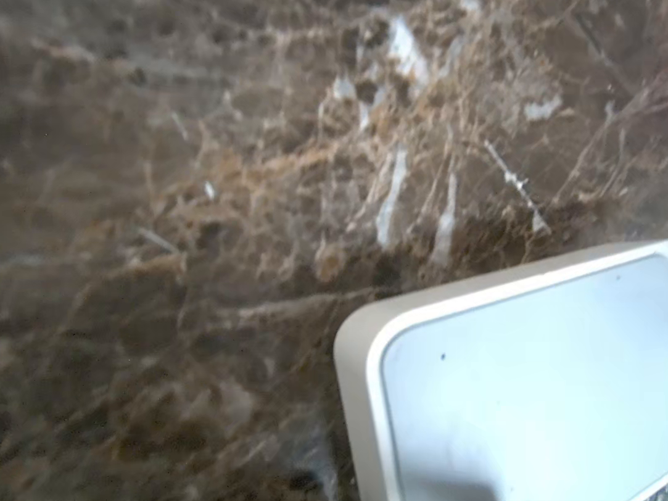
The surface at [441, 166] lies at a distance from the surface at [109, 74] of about 0.072 meters.
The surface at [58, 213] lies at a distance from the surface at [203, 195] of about 0.024 meters.
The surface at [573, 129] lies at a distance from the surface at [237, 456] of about 0.128 meters.
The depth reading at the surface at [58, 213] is 0.087 meters.
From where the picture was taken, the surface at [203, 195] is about 0.093 meters away.
